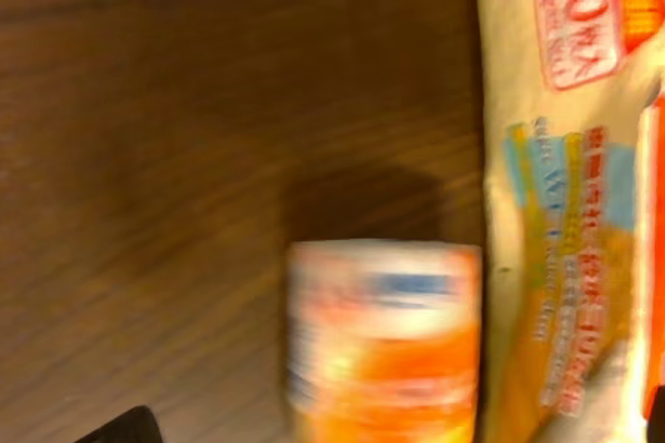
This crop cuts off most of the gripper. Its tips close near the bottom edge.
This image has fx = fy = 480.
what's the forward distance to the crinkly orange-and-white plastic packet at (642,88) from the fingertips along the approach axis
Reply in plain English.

Looking down the gripper's axis, the fingertips are behind the crinkly orange-and-white plastic packet at (642,88) by 0.064 metres.

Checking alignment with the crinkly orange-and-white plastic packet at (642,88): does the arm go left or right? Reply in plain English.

To grasp the crinkly orange-and-white plastic packet at (642,88), the jaws have to slide right.

